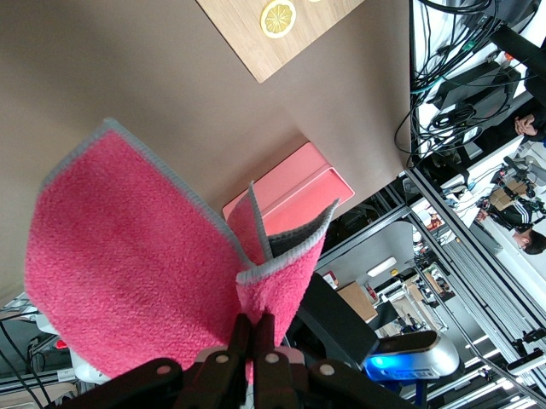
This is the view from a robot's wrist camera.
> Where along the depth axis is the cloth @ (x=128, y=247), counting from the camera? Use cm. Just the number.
17.5
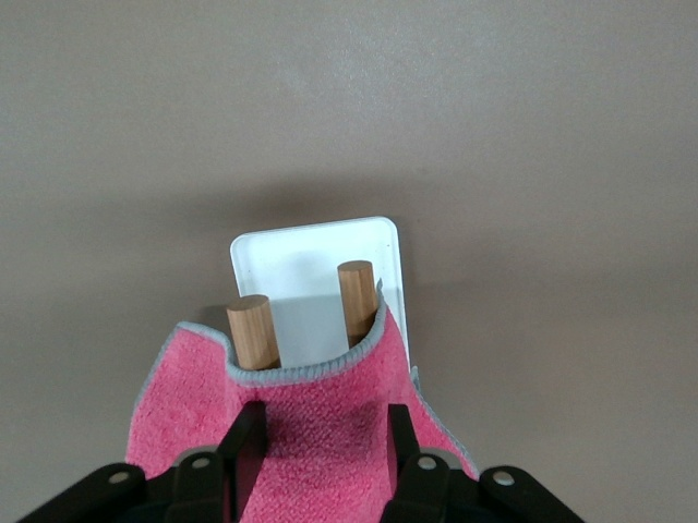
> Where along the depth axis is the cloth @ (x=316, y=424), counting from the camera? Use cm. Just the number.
14.7
